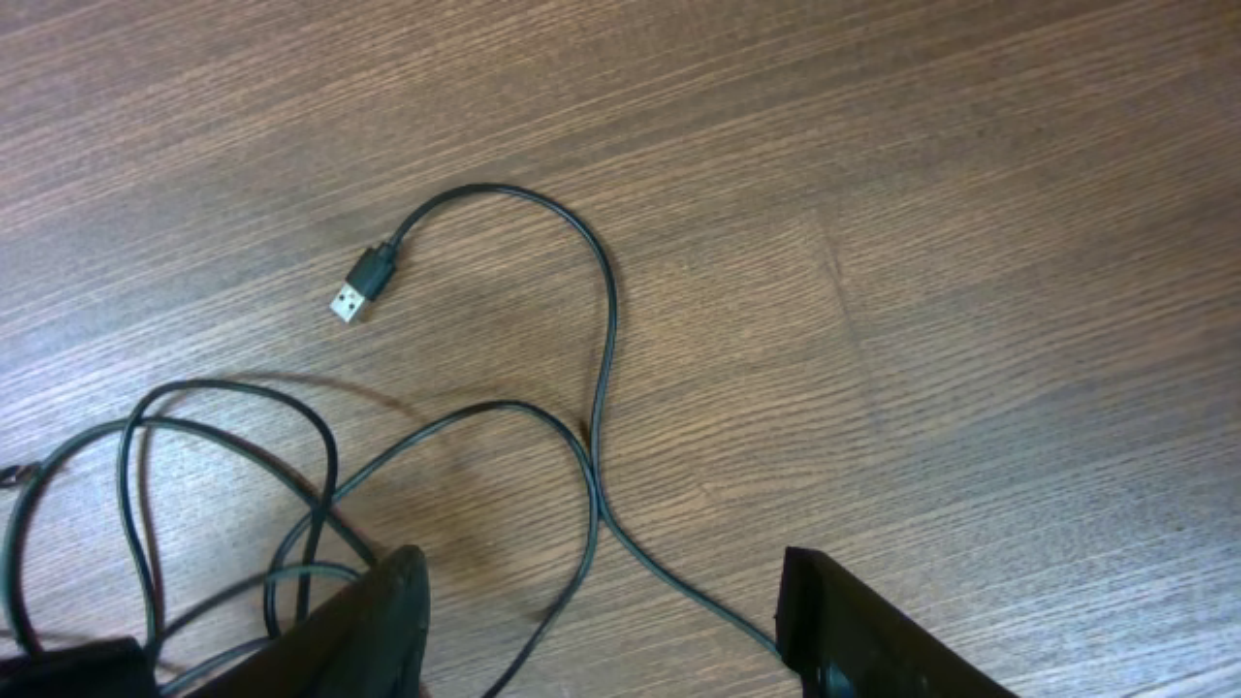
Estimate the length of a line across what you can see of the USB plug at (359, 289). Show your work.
Physical size ≈ 3.6 cm
Edges: (340, 317), (391, 244)
Size in the image = √((391 − 340)² + (317 − 244)²) = 89 px
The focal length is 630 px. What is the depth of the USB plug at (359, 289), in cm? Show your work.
Distance = focal length × physical size ÷ size in the image = 630 × 3.6 ÷ 89 = 25.5 cm
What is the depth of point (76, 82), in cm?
25.9
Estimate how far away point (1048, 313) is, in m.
0.246
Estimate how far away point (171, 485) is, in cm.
25.2
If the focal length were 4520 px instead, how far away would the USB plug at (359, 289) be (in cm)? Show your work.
Distance = focal length × physical size ÷ size in the image = 4520 × 3.6 ÷ 89 = 182.8 cm
